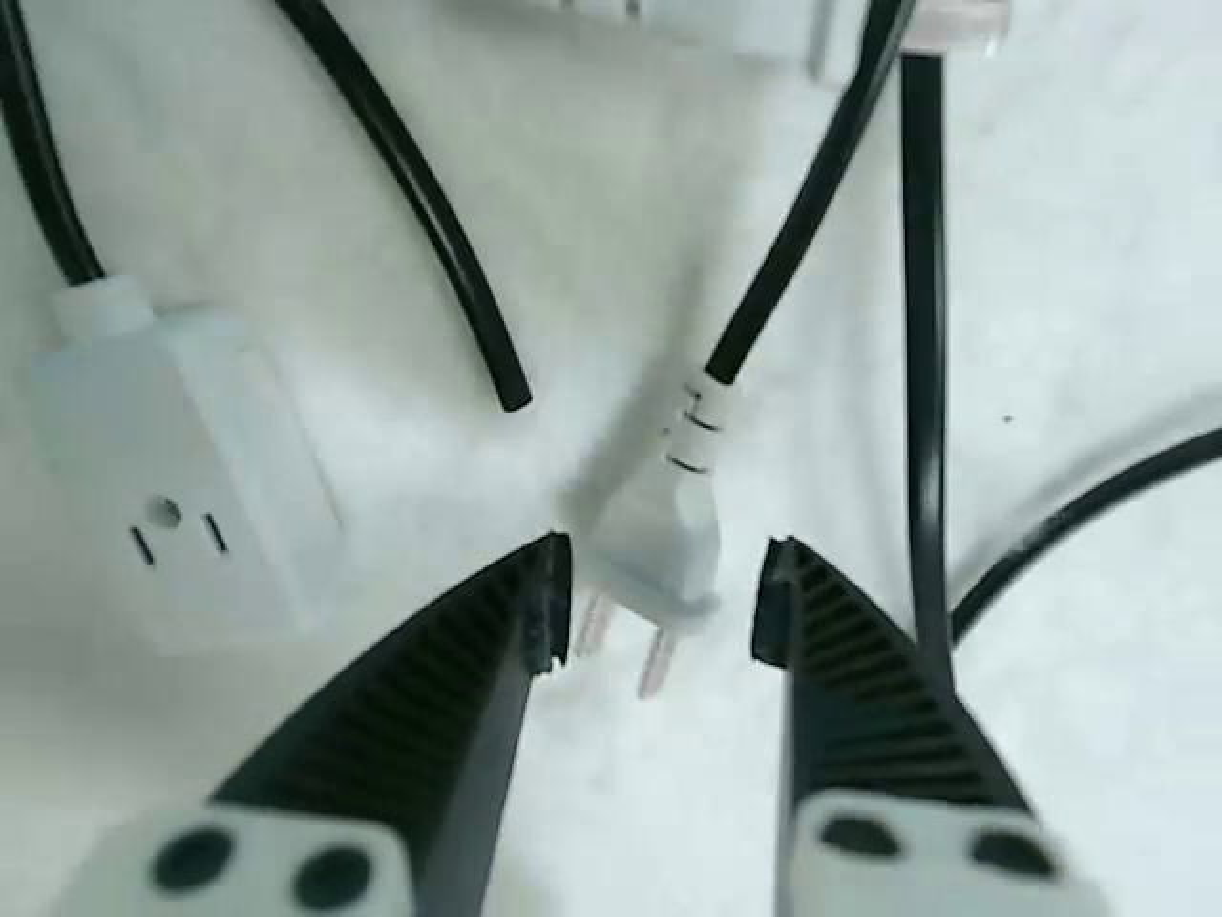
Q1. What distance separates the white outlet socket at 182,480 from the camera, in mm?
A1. Approx. 120 millimeters.

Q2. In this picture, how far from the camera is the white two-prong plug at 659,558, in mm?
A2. Approx. 137 millimeters.

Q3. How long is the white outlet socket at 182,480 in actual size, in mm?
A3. Approx. 56 millimeters.

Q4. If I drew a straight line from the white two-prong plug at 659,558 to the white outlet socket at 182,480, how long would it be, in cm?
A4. Approx. 7.0 centimeters.

